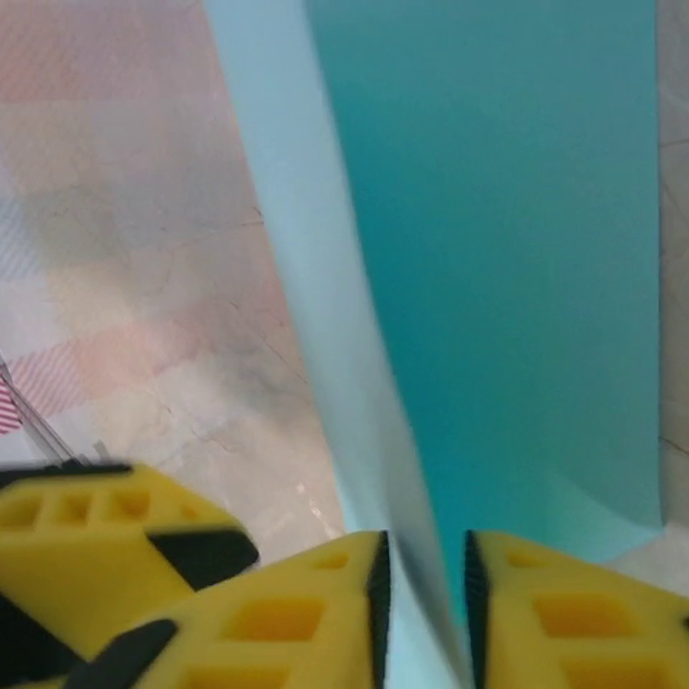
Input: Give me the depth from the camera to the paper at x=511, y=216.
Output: Approximately 8.0 cm
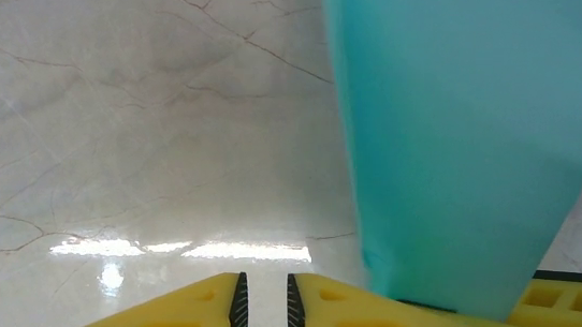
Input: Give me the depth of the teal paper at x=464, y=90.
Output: Approximately 13.1 cm
